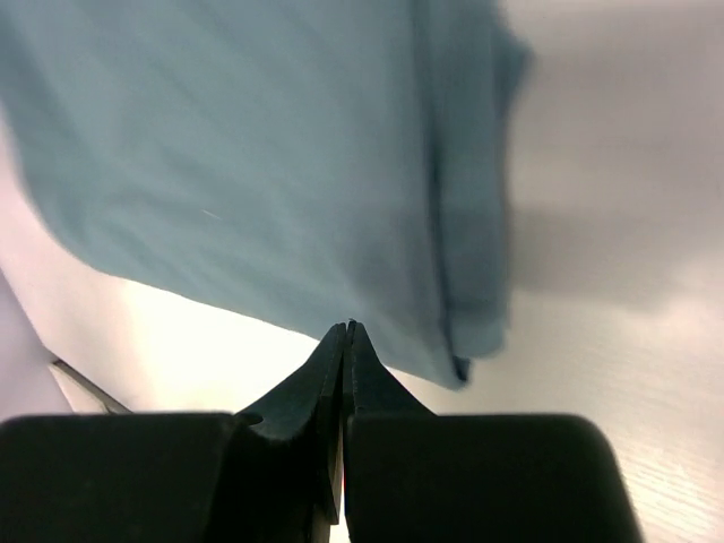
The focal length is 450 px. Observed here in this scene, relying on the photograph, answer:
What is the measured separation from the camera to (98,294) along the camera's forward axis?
41.3cm

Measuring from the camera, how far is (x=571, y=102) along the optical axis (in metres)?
0.11

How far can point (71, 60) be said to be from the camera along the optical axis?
0.23m

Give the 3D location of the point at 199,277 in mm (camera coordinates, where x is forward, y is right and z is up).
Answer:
(258, -95, -2)

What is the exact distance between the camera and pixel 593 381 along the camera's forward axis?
0.15 m

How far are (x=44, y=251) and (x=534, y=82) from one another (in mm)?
505

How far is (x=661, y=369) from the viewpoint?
131 mm

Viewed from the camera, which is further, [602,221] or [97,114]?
[97,114]

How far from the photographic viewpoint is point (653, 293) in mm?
122

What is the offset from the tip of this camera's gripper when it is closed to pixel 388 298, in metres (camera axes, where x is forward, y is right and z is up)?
(0.019, 0.014, 0.010)

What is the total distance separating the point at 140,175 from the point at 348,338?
0.578 ft

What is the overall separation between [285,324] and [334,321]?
3.9cm

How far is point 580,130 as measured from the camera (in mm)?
114

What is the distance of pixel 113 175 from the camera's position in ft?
0.85

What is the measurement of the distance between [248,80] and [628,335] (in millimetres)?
151

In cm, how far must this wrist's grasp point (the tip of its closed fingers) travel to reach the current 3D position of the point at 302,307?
6.2

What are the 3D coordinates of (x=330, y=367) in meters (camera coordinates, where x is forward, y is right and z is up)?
(0.103, -0.008, -0.021)

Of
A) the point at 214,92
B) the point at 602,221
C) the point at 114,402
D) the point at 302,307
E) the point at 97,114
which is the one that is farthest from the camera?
the point at 114,402

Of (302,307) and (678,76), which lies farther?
(302,307)

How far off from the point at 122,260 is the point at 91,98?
11.5 cm

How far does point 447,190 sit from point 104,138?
208mm

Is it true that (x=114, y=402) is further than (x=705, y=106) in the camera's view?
Yes

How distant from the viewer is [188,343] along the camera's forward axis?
33.6cm

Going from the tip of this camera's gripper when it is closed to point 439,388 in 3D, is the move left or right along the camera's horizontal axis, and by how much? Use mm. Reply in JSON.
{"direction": "right", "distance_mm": 37}

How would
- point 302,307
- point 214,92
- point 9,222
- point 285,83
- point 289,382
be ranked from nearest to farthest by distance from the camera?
point 289,382, point 285,83, point 214,92, point 302,307, point 9,222

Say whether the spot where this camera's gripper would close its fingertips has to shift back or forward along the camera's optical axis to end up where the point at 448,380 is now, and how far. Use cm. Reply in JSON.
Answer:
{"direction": "forward", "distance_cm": 2.7}

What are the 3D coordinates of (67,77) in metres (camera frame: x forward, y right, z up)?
(0.240, -0.161, 0.107)
